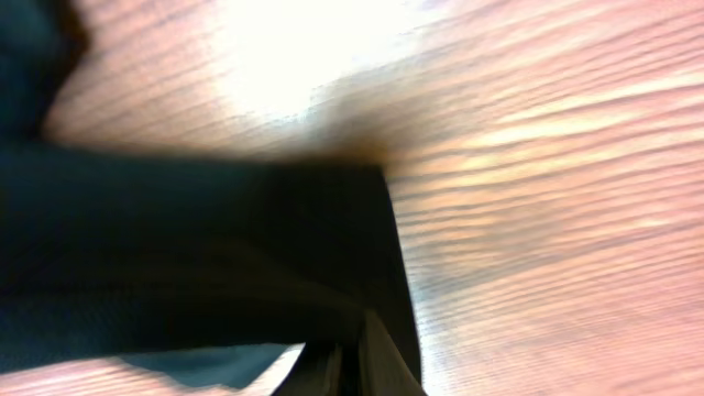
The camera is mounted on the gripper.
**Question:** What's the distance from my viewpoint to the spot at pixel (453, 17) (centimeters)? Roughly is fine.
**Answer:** The depth is 15 centimeters.

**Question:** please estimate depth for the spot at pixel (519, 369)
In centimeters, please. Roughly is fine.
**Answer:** It's 20 centimeters away.

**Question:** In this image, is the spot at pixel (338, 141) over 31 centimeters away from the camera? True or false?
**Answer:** False.

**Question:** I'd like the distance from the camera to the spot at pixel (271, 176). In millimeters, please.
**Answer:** 175 millimeters.

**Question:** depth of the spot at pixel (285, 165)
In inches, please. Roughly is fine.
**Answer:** It's 7 inches away.

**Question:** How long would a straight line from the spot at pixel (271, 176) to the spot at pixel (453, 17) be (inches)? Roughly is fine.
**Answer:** Somewhere around 4 inches.

